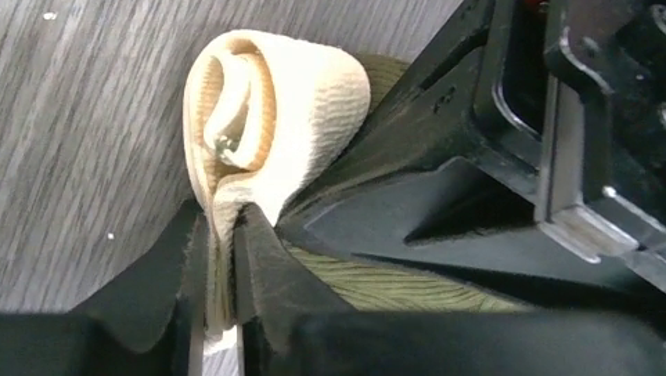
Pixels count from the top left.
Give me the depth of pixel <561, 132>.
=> 8.1cm or so.
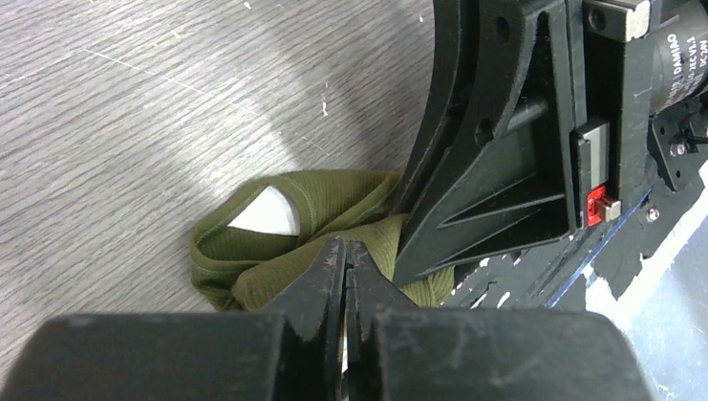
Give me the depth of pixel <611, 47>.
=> 11.9cm or so.
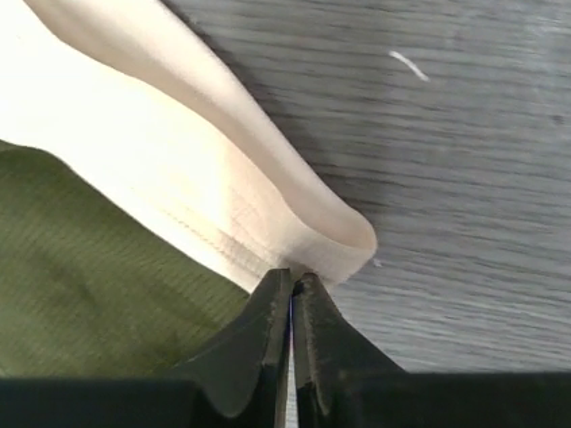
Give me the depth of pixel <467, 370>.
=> 16.7cm or so.
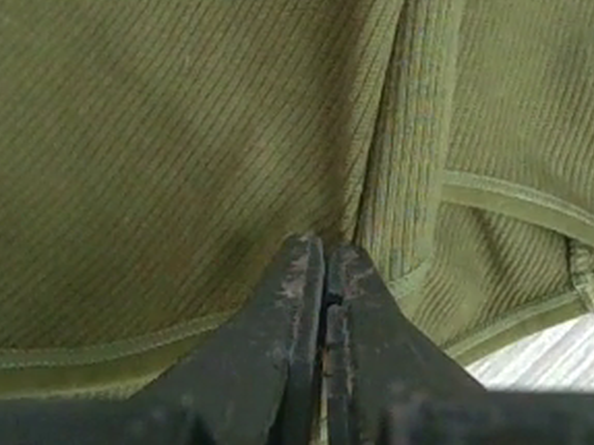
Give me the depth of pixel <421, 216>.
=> 16.2cm or so.
